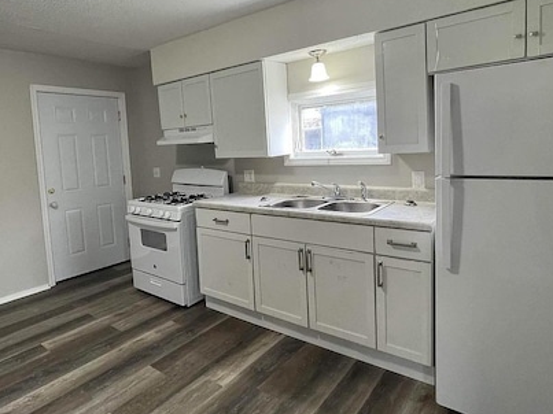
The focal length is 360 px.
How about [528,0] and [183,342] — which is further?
[183,342]

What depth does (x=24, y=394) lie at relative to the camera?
2.13m

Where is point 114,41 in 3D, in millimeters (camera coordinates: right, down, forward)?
(-1529, -1562, 3161)

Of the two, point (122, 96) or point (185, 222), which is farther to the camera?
point (122, 96)

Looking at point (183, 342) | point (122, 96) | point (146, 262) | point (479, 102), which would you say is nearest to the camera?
point (479, 102)

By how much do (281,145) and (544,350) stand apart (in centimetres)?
210

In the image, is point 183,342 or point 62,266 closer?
point 183,342

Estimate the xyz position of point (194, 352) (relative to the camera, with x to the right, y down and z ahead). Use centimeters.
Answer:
(-57, 98, 251)

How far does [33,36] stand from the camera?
2.85 m

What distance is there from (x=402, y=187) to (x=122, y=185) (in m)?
3.25

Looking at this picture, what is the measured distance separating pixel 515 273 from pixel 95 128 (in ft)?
13.3

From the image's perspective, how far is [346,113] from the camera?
114 inches

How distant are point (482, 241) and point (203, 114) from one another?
2.45m

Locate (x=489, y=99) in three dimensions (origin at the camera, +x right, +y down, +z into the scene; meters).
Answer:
(0.89, -0.46, 1.55)

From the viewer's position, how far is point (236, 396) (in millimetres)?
2095

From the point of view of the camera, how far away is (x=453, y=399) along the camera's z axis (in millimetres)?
1876

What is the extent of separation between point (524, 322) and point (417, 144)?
1066mm

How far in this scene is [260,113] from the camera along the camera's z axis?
2.88 m

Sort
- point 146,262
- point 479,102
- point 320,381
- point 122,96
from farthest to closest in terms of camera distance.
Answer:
point 122,96
point 146,262
point 320,381
point 479,102

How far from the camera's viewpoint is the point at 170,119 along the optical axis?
351 cm

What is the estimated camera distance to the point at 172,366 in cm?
237

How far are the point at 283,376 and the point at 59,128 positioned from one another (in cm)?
327

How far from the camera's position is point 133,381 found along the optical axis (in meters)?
2.22
